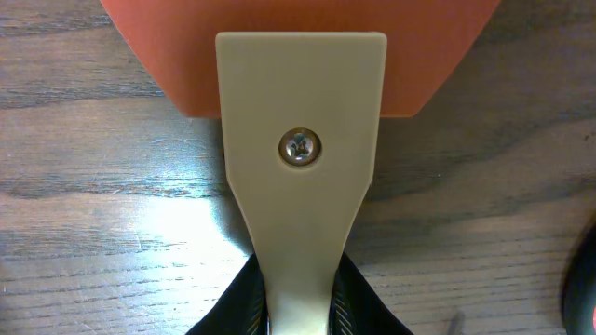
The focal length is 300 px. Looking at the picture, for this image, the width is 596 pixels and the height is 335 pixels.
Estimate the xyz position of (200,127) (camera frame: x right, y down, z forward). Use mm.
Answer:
(-25, -10, 81)

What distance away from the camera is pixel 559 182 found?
8.9 cm

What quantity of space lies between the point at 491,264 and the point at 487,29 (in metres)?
0.073

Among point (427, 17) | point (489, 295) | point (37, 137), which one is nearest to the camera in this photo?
point (427, 17)

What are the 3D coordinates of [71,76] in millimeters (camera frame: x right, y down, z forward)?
(-56, -23, 75)

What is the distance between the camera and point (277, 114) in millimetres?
60

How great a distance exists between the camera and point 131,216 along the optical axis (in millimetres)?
90

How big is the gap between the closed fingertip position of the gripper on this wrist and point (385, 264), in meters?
0.030

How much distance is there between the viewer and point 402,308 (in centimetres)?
10.5

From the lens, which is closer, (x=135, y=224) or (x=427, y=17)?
(x=427, y=17)

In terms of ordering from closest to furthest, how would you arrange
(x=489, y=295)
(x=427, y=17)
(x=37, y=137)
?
(x=427, y=17)
(x=37, y=137)
(x=489, y=295)

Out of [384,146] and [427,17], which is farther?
[384,146]

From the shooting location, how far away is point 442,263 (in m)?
0.098

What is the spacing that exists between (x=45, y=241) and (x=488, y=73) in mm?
136

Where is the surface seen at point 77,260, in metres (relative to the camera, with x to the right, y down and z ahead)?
(-0.069, 0.030, 0.095)

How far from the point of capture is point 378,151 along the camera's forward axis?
8.4 cm

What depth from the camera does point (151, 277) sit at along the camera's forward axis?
0.321ft

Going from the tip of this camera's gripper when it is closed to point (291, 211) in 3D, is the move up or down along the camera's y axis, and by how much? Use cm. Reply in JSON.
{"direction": "up", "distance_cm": 2.4}

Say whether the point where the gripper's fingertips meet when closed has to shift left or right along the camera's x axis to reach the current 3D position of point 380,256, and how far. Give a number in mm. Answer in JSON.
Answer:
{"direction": "right", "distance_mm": 27}

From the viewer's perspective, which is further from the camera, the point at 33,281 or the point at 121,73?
the point at 33,281

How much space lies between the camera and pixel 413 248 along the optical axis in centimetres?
9.6

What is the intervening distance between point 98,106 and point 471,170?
4.09 inches

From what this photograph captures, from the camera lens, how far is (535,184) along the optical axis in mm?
89

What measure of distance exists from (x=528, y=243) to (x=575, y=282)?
21 millimetres

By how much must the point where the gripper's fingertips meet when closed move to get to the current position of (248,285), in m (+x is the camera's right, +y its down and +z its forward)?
(-0.011, -0.006, -0.023)

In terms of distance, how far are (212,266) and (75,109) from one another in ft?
0.195

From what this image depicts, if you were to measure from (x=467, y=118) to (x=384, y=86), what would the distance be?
3.3cm
